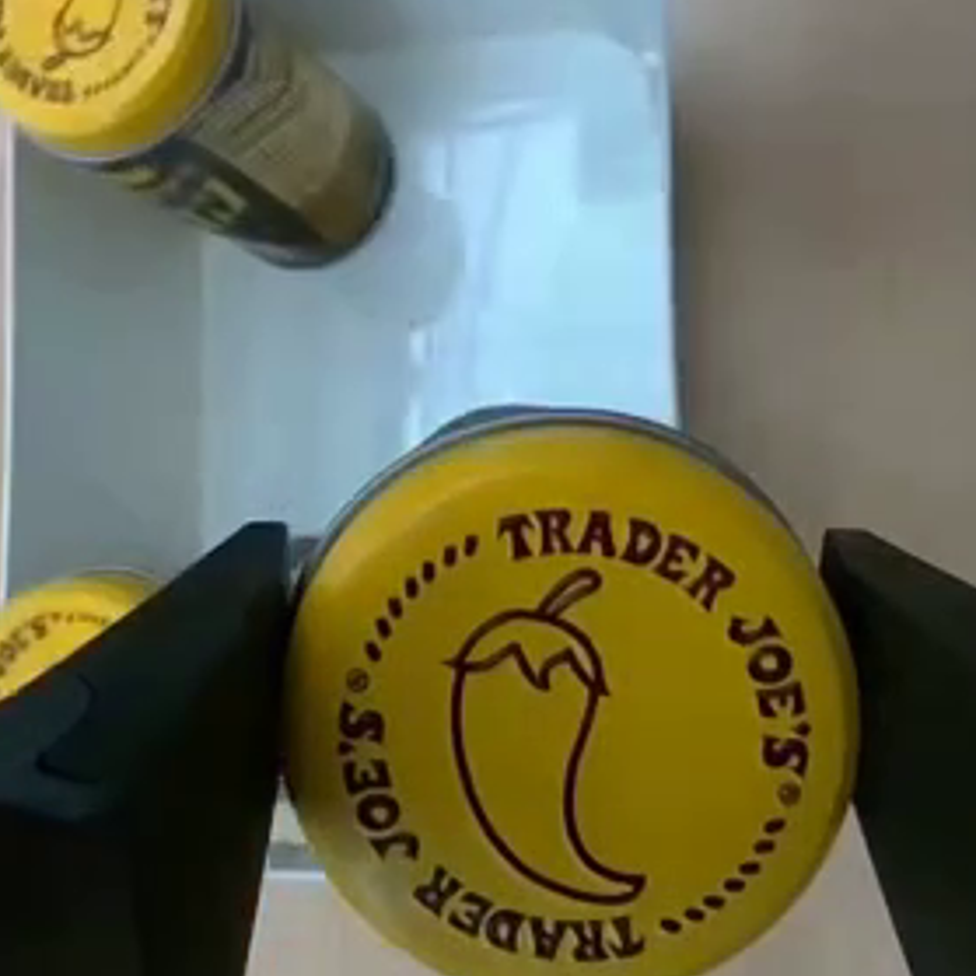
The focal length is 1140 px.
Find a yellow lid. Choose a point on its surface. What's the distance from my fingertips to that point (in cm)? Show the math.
Where the fingertips would meet: pixel (524, 584), depth ~ 11.0 cm
Yellow lid: pixel (575, 722), depth ~ 8.8 cm
Forward = object depth - fingertip depth = 8.8 - 11.0 = -2.2 cm
Right of the fingertips ~ 0.2 cm
Down from the fingertips ~ 0.7 cm
Distance = sqrt(forward**2 + right**2 + down**2) = sqrt((-2.2)**2 + 0.2**2 + 0.7**2) = 2.3 cm
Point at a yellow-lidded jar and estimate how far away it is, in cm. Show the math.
Location: (141, 71)
Edge pixels: (98, 165), (260, 15)
Size in pixels = sqrt((260 - 98)**2 + (165 - 15)**2) = 221 px
Actual size ~ 4.0 cm
Depth = focal length * actual size / size in pixels = 1140 * 4.0 / 221 = 20.6 cm
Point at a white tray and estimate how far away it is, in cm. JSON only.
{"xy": [225, 379], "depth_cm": 30.1}
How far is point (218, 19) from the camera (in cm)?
19.7
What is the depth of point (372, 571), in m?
0.09
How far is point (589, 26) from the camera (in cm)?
27.5
